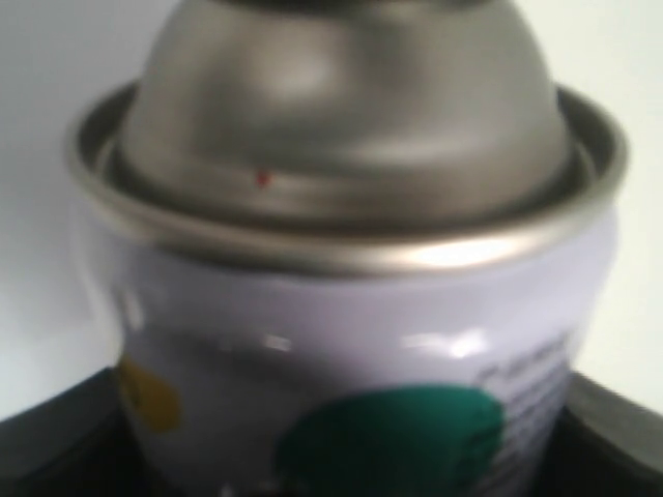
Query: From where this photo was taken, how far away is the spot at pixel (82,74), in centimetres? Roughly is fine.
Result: I'd say 14 centimetres.
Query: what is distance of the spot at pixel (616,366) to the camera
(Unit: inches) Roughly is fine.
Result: I'd estimate 10 inches.
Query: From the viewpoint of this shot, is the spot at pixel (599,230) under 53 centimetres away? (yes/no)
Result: yes
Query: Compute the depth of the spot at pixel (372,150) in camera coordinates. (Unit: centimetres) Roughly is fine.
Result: I'd say 19 centimetres.
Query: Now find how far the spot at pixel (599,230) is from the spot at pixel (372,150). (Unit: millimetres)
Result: It comes to 117 millimetres.
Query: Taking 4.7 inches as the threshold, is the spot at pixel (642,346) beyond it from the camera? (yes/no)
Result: yes
